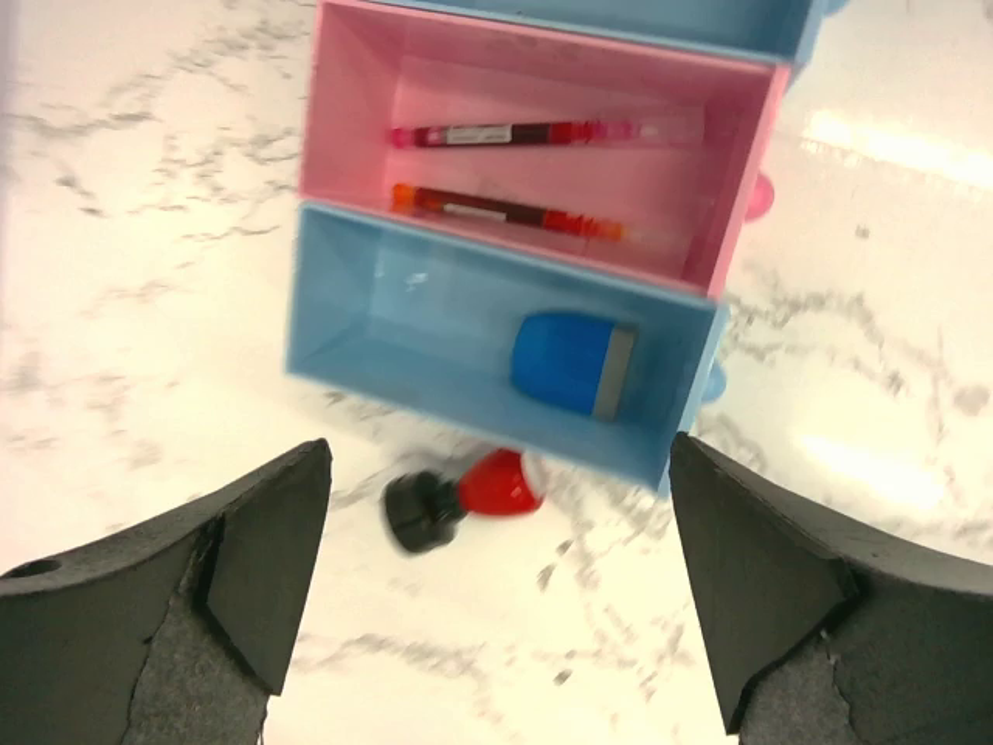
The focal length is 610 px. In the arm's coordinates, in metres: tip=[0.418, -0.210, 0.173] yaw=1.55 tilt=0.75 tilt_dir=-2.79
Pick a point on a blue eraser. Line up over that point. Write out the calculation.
Blue eraser: pixel (571, 362)
Where the gripper would land: (597, 363)
Offset right in the image ≈ -0.012 m
Offset up in the image ≈ 0.001 m
Image right, in the arm's axes = (cos(yaw), sin(yaw)) = (cos(1.55), sin(1.55)) = (0.021, 1.000)
Image up, in the arm's axes = (-sin(yaw), cos(yaw)) = (-1.000, 0.021)
Move = offset right × image right + offset up × image up = -0.012 × (0.021, 1.000) + 0.001 × (-1.000, 0.021) = (-0.001, -0.012) m
Goal = tip + move = (0.418, -0.210) + (-0.001, -0.012) = (0.417, -0.222) m
Distance to move = √((-0.001)² + (-0.012)²) = 0.012 m
Lined up already (within 0.02 m)? 0.012 < 0.02, so yes
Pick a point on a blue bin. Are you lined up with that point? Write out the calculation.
Blue bin: pixel (404, 318)
Where the gripper would land: (597, 363)
Offset right in the image ≈ -0.104 m
Offset up in the image ≈ 0.016 m
Image right, in the arm's axes = (cos(yaw), sin(yaw)) = (cos(1.55), sin(1.55)) = (0.021, 1.000)
Image up, in the arm's axes = (-sin(yaw), cos(yaw)) = (-1.000, 0.021)
Move = offset right × image right + offset up × image up = -0.104 × (0.021, 1.000) + 0.016 × (-1.000, 0.021) = (-0.018, -0.104) m
Goal = tip + move = (0.418, -0.210) + (-0.018, -0.104) = (0.400, -0.314) m
Distance to move = √((-0.018)² + (-0.104)²) = 0.106 m
Lined up (within 0.02 m)? 0.106 ≥ 0.02, so no
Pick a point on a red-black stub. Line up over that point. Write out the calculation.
Red-black stub: pixel (466, 500)
Where the gripper would land: (597, 363)
Offset right in the image ≈ -0.063 m
Offset up in the image ≈ -0.070 m
Image right, in the arm's axes = (cos(yaw), sin(yaw)) = (cos(1.55), sin(1.55)) = (0.021, 1.000)
Image up, in the arm's axes = (-sin(yaw), cos(yaw)) = (-1.000, 0.021)
Move = offset right × image right + offset up × image up = -0.063 × (0.021, 1.000) + (-0.070) × (-1.000, 0.021) = (0.069, -0.064) m
Goal = tip + move = (0.418, -0.210) + (0.069, -0.064) = (0.487, -0.274) m
Distance to move = √(0.069² + (-0.064)²) = 0.094 m
Lined up already (within 0.02 m)? 0.094 ≥ 0.02, so no
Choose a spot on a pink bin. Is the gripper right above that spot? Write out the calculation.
Pink bin: pixel (359, 92)
Where the gripper would land: (597, 363)
Offset right in the image ≈ -0.102 m
Offset up in the image ≈ 0.118 m
Image right, in the arm's axes = (cos(yaw), sin(yaw)) = (cos(1.55), sin(1.55)) = (0.021, 1.000)
Image up, in the arm's axes = (-sin(yaw), cos(yaw)) = (-1.000, 0.021)
Move = offset right × image right + offset up × image up = -0.102 × (0.021, 1.000) + 0.118 × (-1.000, 0.021) = (-0.120, -0.100) m
Goal = tip + move = (0.418, -0.210) + (-0.120, -0.100) = (0.298, -0.310) m
Distance to move = √((-0.120)² + (-0.100)²) = 0.156 m
Lined up (within 0.02 m)? 0.156 ≥ 0.02, so no
